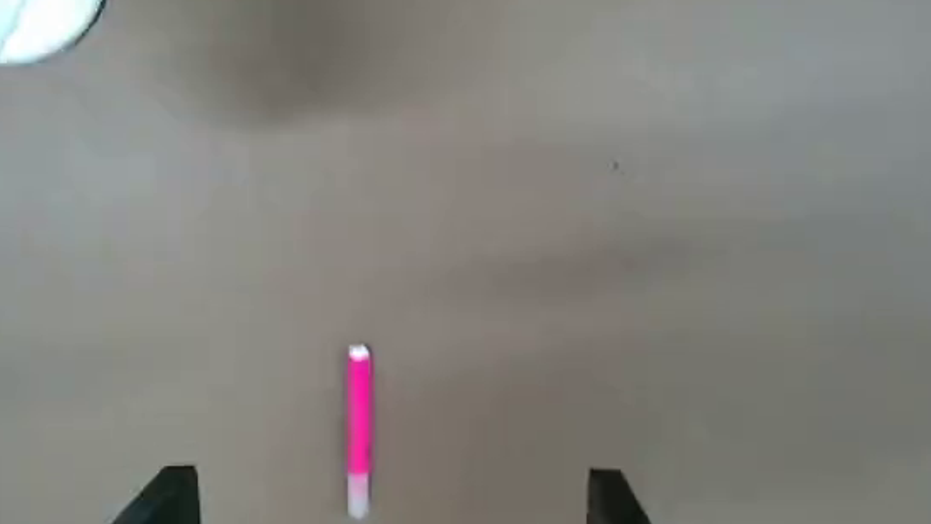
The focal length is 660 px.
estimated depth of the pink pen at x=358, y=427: 49.4 centimetres
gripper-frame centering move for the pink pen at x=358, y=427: left 5.2 centimetres, down 11.3 centimetres
